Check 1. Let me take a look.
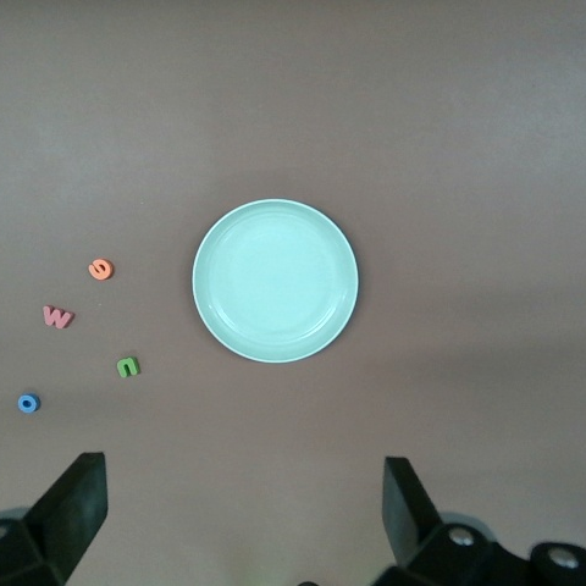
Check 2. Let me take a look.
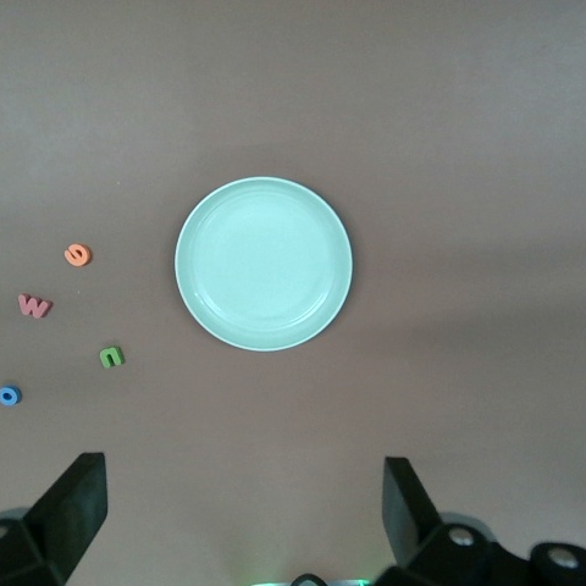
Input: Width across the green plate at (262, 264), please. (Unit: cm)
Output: Around 20.1 cm.
